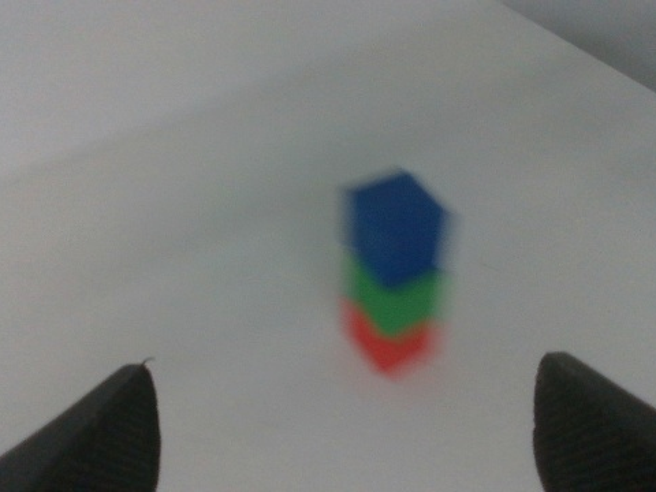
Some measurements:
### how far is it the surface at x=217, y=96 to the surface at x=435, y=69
11.1 in.

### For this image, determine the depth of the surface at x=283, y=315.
20.8 in.

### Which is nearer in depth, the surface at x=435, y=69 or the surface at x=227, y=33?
The surface at x=227, y=33.

